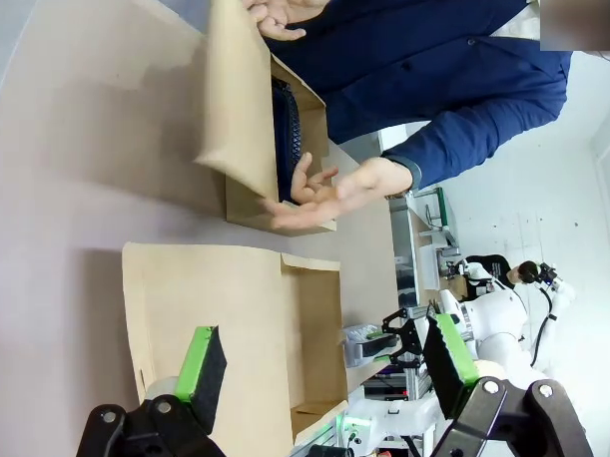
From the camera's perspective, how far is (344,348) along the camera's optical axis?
2.044 feet

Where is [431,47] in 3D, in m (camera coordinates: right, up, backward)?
(0.234, 0.337, -0.585)

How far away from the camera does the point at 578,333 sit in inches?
103.65

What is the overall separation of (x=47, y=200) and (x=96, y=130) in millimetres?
93

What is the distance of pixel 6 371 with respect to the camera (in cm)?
20.2

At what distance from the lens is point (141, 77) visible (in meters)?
0.376

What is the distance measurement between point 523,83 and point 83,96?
0.701 metres

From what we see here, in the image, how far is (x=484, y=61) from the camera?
563 millimetres

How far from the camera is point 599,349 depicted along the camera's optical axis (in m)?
2.474

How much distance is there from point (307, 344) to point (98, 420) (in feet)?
1.791

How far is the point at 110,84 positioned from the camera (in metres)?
0.337

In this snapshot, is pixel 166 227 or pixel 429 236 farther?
pixel 429 236

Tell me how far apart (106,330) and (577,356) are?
377.2 centimetres

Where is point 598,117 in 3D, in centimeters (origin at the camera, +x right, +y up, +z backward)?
(266.4, 103.2, -240.1)

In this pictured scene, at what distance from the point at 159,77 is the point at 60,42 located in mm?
143

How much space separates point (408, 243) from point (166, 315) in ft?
6.094

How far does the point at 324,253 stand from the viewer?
2.415ft

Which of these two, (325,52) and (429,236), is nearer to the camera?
(325,52)

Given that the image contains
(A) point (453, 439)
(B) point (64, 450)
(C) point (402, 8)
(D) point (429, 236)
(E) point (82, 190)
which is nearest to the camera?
(A) point (453, 439)

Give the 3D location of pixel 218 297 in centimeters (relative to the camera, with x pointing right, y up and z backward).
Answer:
(-8.4, -6.6, -33.7)

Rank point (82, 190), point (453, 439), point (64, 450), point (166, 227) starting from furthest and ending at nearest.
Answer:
point (166, 227), point (82, 190), point (64, 450), point (453, 439)

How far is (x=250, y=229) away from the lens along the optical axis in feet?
1.741

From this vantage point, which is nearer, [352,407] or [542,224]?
[352,407]
